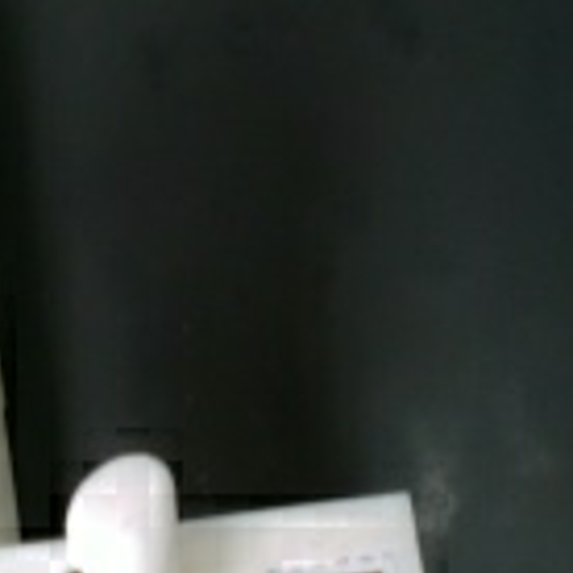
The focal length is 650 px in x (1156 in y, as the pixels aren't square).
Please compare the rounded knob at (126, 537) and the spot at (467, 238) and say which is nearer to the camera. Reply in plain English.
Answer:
The rounded knob at (126, 537) is nearer the lens.
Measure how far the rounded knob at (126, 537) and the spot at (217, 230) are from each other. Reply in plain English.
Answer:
Looks like 77 mm.
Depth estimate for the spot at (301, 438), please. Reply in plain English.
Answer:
Around 196 mm.
